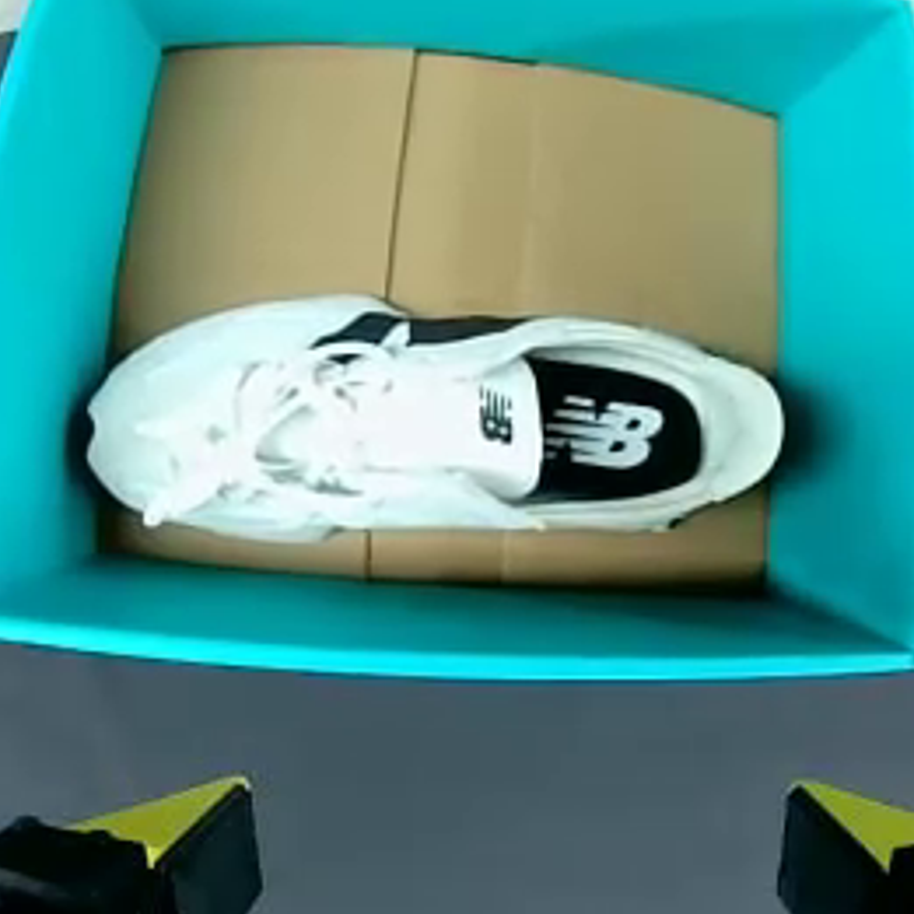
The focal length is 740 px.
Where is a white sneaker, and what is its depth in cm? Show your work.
Pixel: (295, 418)
Edges: (435, 320), (435, 527)
Span in the image = 527 - 320 = 207 px
Real span ≈ 7.9 cm
Depth = focal length * real span / span in the image = 740 * 7.9 / 207 = 28.2 cm
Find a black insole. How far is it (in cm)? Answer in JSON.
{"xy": [621, 432], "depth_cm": 31.8}
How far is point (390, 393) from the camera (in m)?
0.265
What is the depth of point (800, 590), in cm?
35.1
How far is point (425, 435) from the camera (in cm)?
26.5
